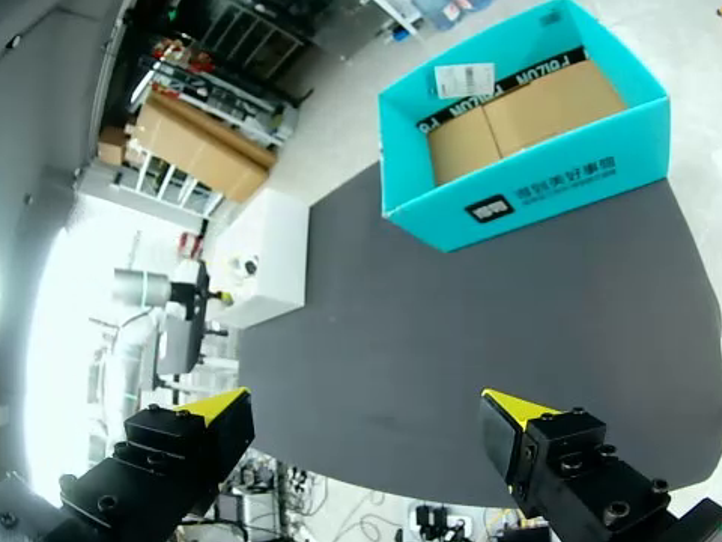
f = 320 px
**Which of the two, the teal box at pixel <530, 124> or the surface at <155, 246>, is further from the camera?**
surface at <155, 246>

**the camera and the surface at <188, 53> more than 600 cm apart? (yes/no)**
no

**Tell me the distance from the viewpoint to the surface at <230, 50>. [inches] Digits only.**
161.4

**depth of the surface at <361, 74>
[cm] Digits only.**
261.6

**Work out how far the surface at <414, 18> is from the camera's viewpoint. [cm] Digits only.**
208.4

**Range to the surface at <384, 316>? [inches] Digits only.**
23.2

